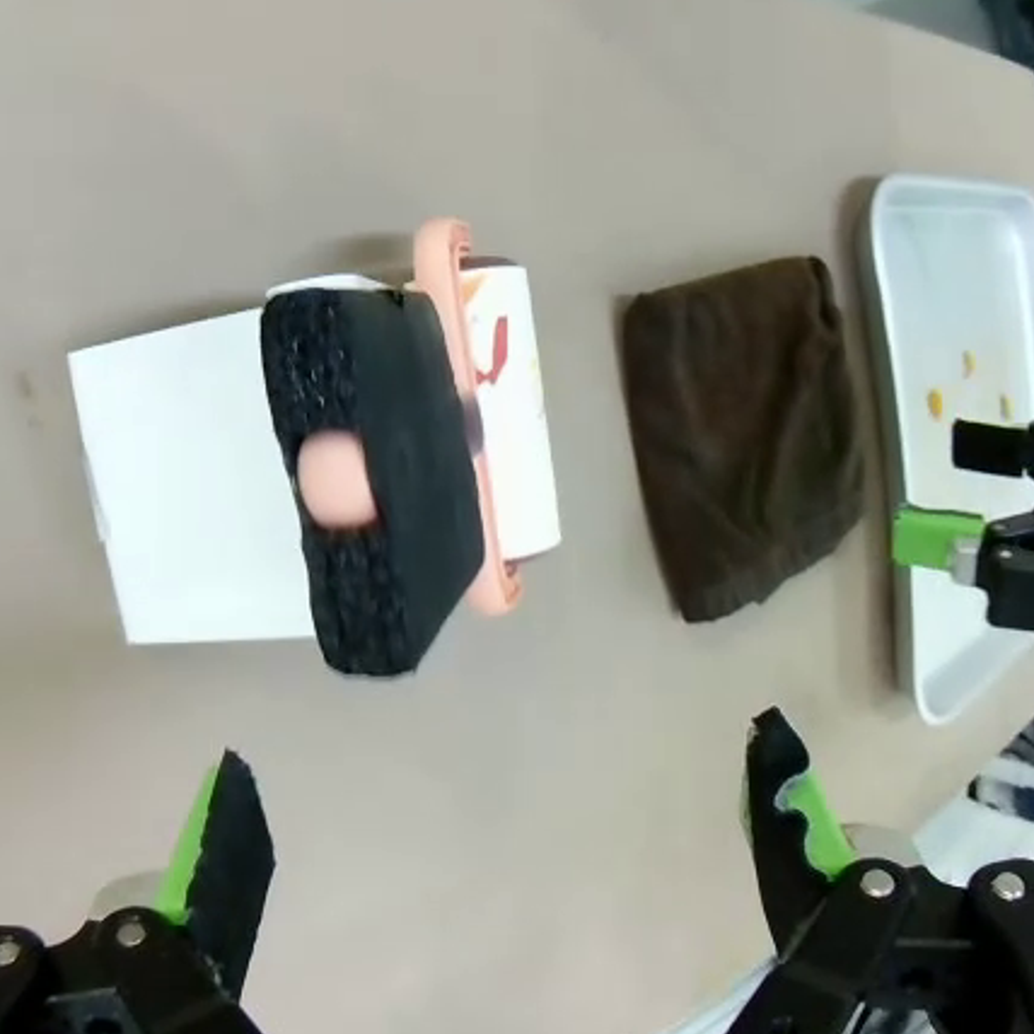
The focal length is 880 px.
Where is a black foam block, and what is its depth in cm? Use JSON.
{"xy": [353, 358], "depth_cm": 17.0}
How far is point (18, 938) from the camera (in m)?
0.082
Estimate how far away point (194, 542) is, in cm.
27.3
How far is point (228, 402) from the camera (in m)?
0.259
